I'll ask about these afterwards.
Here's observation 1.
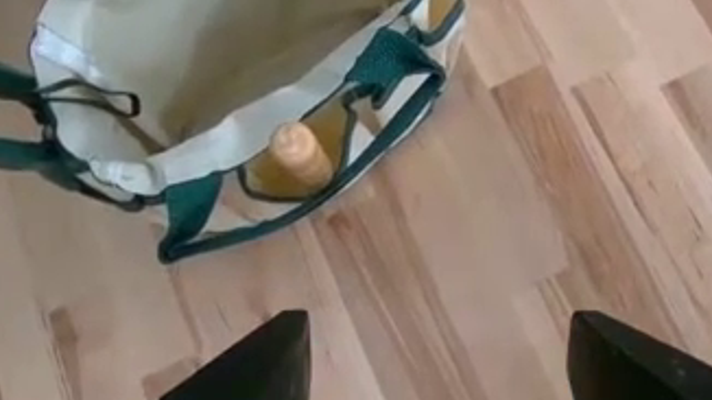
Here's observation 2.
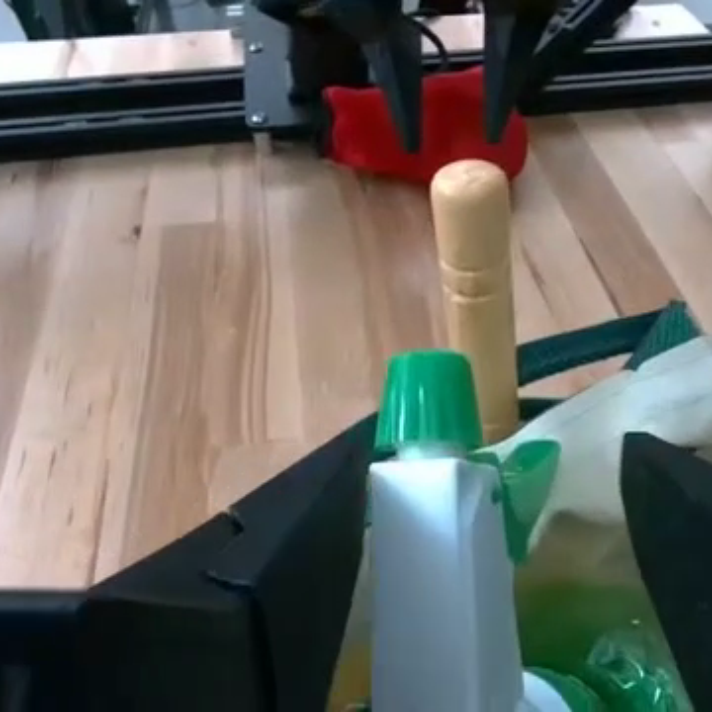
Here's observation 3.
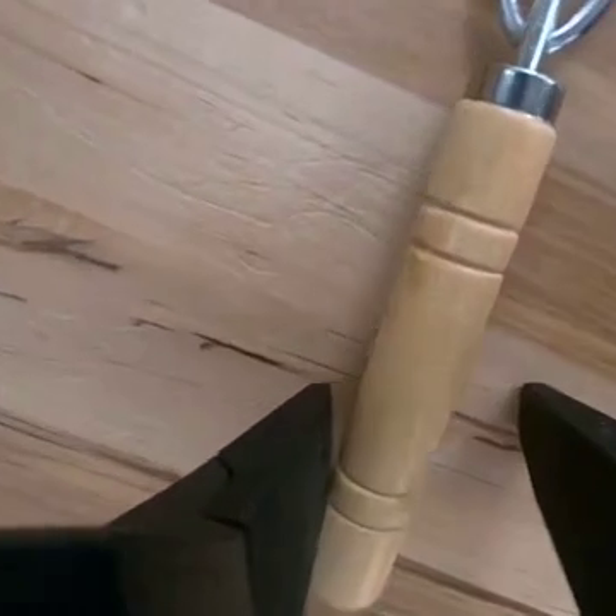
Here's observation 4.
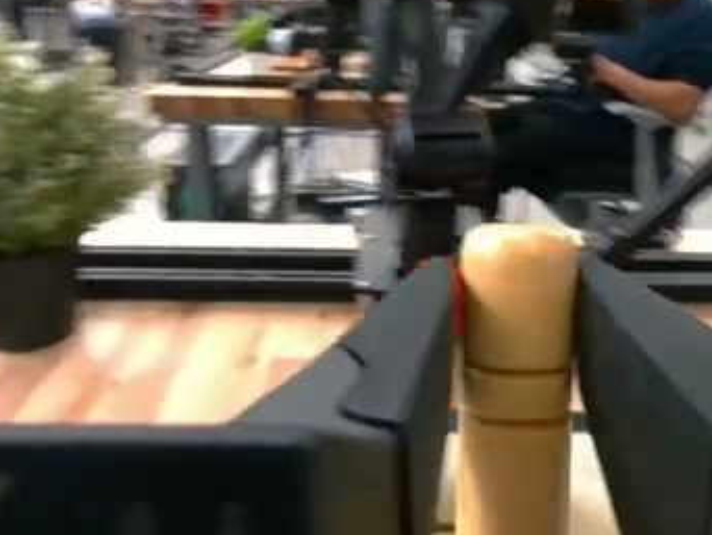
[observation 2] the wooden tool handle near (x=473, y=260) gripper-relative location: Left 0.3 centimetres, up 2.8 centimetres and forward 4.5 centimetres.
